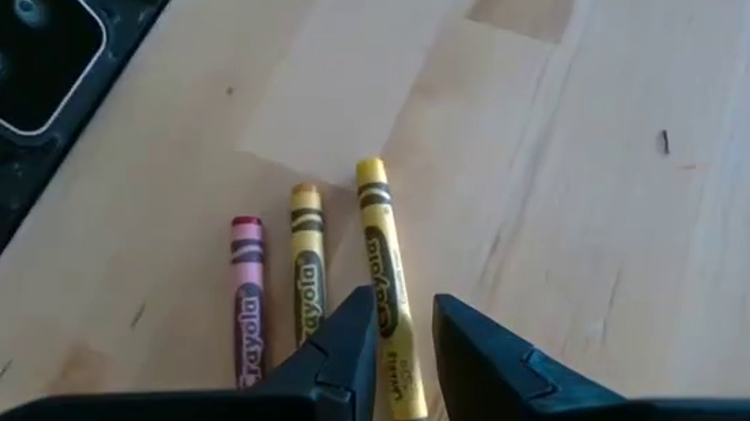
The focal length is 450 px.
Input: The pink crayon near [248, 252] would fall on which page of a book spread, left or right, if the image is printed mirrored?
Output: right
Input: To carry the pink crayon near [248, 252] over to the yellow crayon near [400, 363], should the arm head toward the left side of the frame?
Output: no
